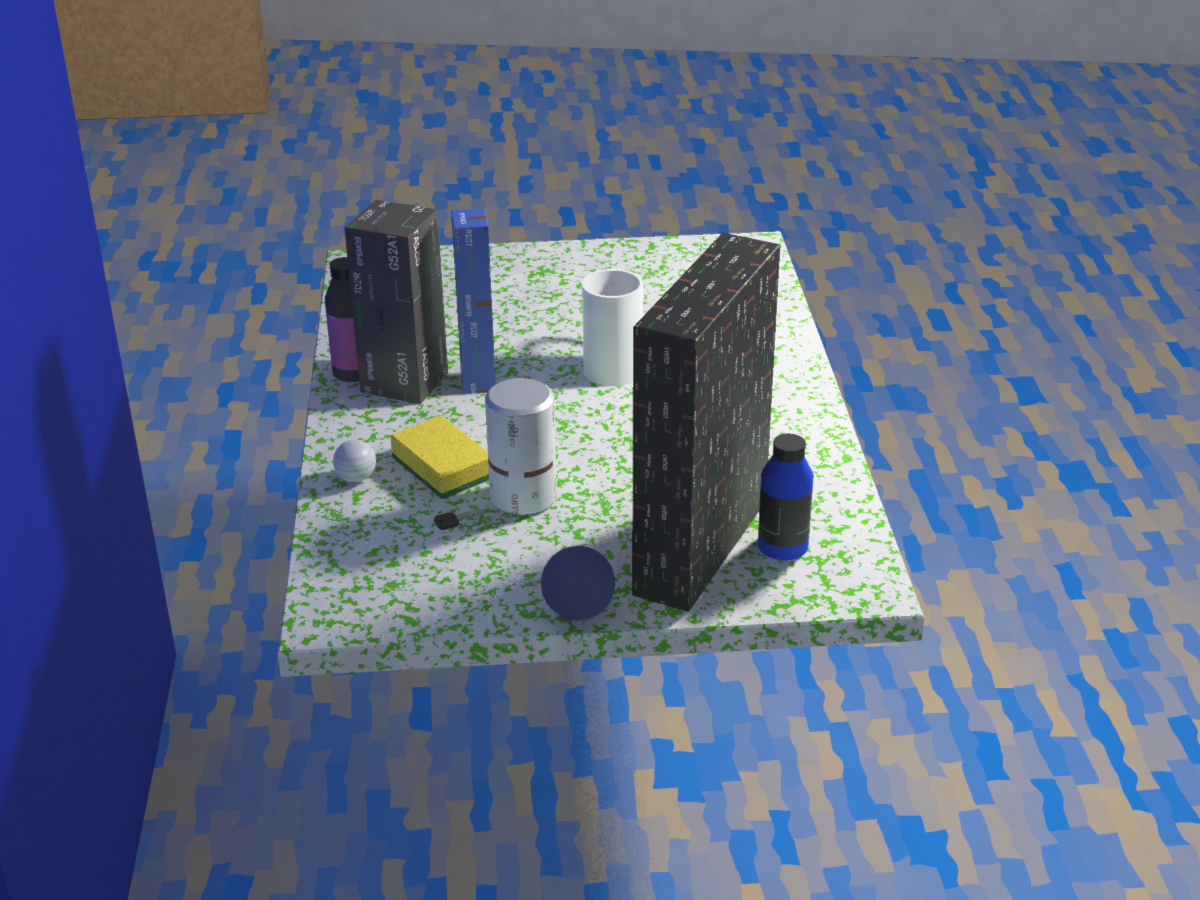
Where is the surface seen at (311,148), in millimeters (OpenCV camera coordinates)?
(-683, -714, 4047)

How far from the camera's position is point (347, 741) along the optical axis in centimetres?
235.5

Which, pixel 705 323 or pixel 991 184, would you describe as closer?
pixel 705 323

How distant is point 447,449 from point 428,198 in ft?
7.133

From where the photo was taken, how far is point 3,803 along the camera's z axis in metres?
1.624

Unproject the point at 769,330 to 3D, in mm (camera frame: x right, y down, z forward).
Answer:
(155, -110, 1567)

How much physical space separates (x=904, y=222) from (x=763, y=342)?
2228mm

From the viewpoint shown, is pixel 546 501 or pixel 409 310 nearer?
pixel 546 501

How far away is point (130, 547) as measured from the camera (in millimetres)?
2236

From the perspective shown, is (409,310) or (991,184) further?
(991,184)

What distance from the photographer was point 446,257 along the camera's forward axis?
2.140 metres

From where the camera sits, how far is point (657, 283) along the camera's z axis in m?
2.078

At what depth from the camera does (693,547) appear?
1.515 meters

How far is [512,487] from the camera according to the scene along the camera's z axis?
5.428ft

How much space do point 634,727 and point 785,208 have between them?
1.695 m

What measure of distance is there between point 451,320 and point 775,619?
0.648 m

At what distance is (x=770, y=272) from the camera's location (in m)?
1.529
